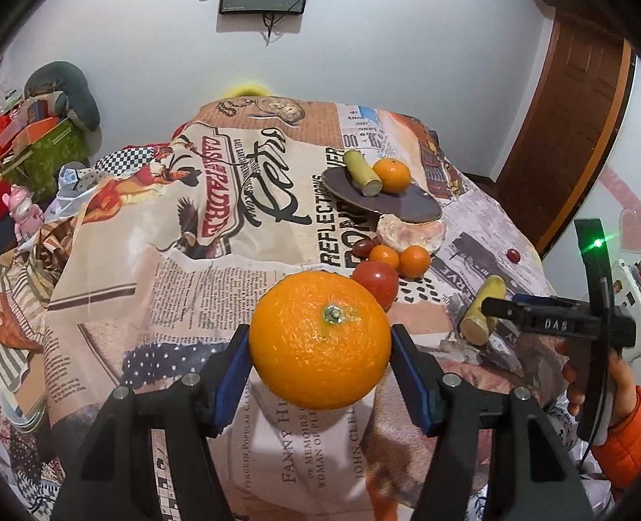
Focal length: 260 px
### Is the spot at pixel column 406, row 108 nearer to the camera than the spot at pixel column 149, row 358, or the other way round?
the spot at pixel column 149, row 358

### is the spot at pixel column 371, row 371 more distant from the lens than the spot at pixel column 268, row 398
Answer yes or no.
no

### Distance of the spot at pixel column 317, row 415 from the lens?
15.4 cm

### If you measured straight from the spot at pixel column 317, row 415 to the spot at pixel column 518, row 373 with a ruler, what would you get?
20.6 cm

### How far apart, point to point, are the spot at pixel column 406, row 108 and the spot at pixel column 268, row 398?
167.9 cm

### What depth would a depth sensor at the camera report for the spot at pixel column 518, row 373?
18.5 cm

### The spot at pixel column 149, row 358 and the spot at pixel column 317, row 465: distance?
16.0 cm

